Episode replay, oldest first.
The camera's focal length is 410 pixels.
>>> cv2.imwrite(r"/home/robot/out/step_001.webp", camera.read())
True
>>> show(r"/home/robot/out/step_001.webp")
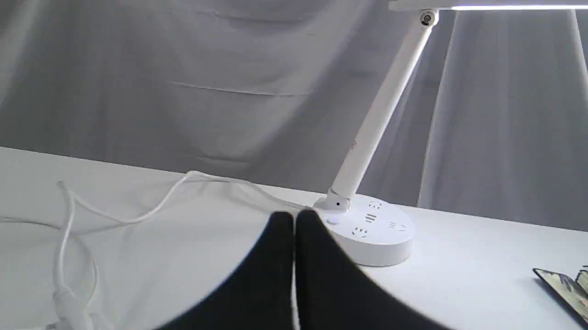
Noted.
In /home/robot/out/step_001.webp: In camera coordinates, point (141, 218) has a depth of 57.9 centimeters.
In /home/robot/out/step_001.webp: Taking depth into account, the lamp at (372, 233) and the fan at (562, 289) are 24.6 centimeters apart.
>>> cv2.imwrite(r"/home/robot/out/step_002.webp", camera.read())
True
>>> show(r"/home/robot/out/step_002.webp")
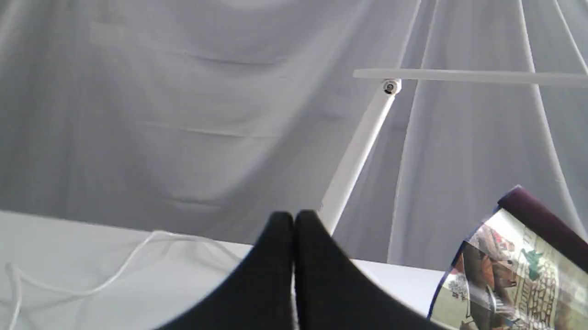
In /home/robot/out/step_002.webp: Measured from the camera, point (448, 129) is 140.3 centimeters away.
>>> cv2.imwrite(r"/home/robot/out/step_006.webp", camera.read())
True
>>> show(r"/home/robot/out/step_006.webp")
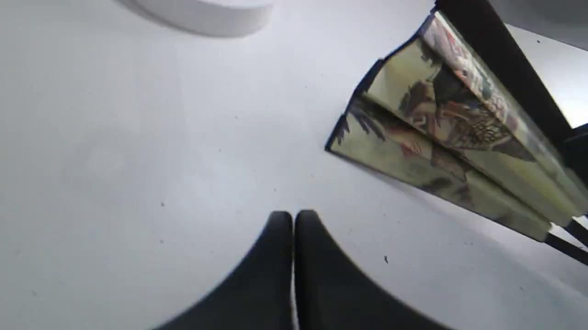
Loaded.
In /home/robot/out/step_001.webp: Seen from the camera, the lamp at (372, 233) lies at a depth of 56.4 centimeters.
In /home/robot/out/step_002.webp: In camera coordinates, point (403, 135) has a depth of 142.4 centimeters.
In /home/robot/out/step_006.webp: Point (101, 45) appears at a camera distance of 31.7 centimeters.
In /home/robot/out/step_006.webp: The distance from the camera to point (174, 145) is 28.1 centimeters.
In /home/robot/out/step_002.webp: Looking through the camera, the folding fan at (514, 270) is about 40.8 centimeters away.
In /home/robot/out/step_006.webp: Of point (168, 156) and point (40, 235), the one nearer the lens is point (40, 235).
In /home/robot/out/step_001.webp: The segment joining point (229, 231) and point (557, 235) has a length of 55.0 centimeters.
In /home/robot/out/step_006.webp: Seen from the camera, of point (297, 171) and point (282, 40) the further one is point (282, 40).
